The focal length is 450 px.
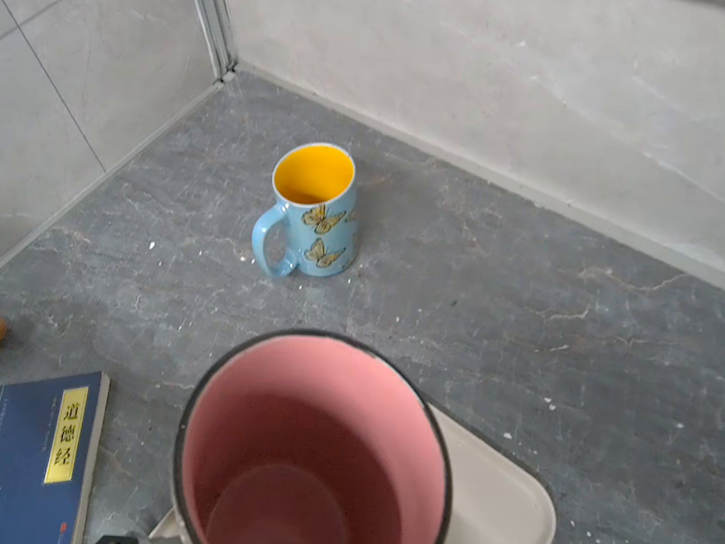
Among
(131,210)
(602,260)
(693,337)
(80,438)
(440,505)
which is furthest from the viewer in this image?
(131,210)

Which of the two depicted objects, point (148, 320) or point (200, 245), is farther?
point (200, 245)

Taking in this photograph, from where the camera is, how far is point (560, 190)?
596 mm

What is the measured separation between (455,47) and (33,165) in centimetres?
58.5

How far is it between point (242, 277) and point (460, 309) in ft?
0.838

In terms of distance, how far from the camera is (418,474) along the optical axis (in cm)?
15.5

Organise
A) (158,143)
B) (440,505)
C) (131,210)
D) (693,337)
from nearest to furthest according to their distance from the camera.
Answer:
(440,505) < (693,337) < (131,210) < (158,143)

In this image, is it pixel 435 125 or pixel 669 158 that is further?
pixel 435 125

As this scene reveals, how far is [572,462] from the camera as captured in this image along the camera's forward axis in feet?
1.366

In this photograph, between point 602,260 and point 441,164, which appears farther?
point 441,164

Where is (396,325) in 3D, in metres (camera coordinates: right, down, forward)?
(0.034, 0.056, 0.496)

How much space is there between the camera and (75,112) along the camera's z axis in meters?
0.634

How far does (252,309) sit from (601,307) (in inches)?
14.84

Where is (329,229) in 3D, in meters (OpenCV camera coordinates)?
(-0.038, -0.038, 0.466)

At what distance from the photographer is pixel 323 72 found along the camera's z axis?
0.716 metres

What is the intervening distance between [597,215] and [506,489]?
1.103 feet

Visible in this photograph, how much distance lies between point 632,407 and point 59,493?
1.798ft

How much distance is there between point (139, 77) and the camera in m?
0.699

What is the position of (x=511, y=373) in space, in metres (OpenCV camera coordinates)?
(0.146, 0.097, 0.464)

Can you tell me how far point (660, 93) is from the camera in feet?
1.564

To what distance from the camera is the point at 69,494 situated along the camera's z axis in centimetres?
37.8

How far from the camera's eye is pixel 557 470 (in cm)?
41.2

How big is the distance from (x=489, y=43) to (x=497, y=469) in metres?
0.421
